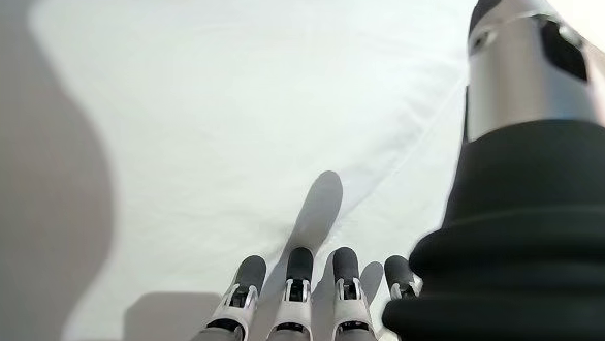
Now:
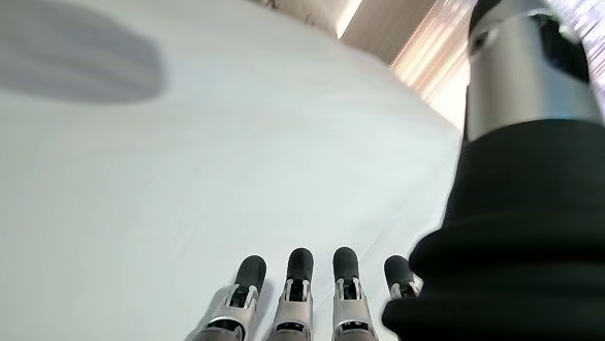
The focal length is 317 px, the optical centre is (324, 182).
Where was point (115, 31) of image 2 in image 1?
out of view
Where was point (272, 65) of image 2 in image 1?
out of view
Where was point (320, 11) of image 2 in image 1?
out of view
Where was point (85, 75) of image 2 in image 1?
out of view
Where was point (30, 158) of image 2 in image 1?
out of view
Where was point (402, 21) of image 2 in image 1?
out of view
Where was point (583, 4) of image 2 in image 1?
out of view
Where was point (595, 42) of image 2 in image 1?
out of view
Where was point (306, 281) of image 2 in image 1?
on the gripper
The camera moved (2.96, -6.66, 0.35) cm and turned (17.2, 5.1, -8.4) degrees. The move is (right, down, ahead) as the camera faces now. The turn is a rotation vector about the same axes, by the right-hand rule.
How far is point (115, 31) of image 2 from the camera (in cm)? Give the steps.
Same point in image 1: out of view, so can't triangulate
Depth ~ 32.2 cm
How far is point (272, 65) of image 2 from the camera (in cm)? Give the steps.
Same point in image 1: out of view, so can't triangulate
Depth ~ 48.2 cm
